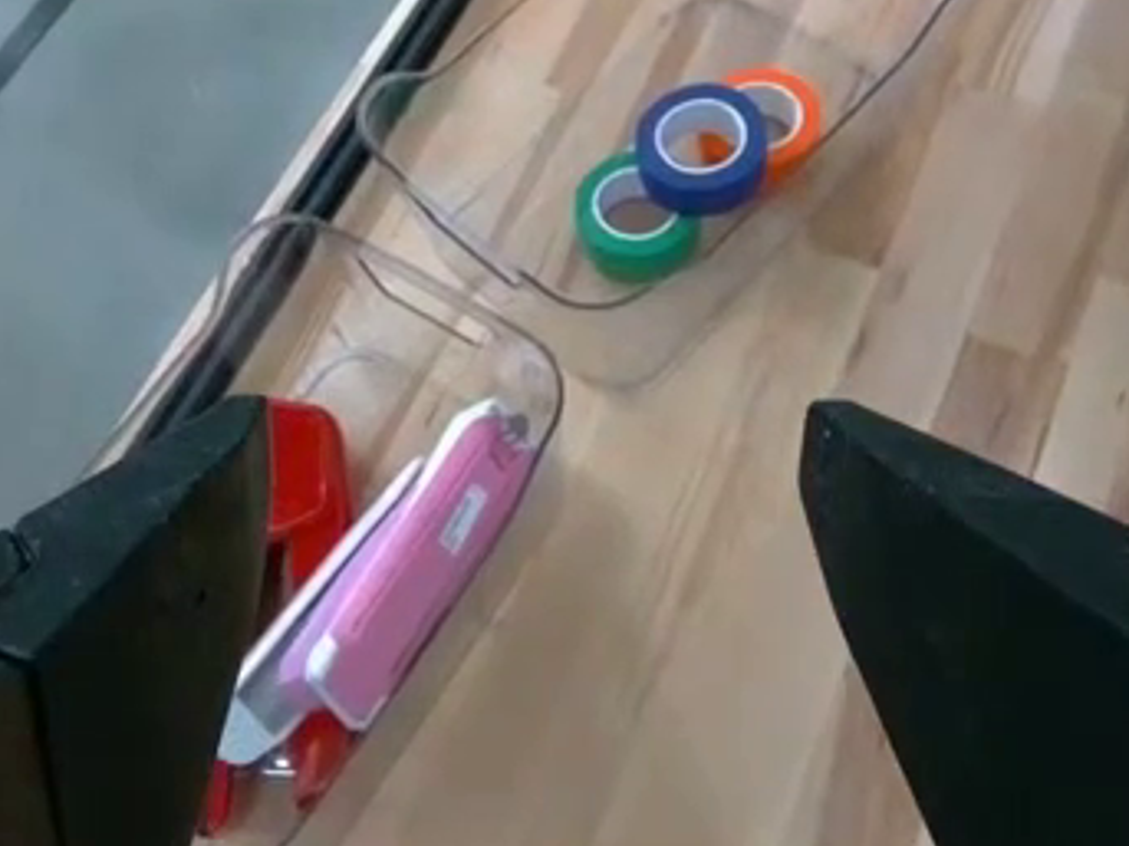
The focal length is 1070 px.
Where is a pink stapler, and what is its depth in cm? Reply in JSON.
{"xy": [330, 656], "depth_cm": 35.4}
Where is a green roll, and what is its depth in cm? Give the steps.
Location: (640, 241)
Edges: (583, 179), (672, 272)
Size in the image = sqrt((672 - 583)**2 + (272 - 179)**2) = 129 px
Actual size ~ 6.4 cm
Depth = focal length * actual size / size in the image = 1070 * 6.4 / 129 = 53.1 cm
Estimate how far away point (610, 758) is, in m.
0.428
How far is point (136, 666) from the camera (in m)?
0.071
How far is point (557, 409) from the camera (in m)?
0.508
